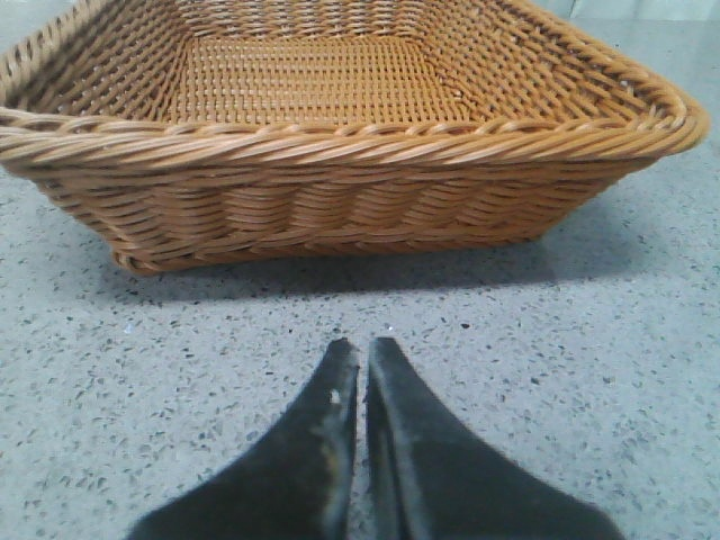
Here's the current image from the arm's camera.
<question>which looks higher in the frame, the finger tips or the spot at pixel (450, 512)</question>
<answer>The finger tips.</answer>
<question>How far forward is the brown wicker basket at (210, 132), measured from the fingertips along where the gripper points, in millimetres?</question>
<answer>56 mm.</answer>
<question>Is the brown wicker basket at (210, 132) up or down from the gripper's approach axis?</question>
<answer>Up.</answer>
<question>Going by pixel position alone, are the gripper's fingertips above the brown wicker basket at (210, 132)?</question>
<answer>No.</answer>
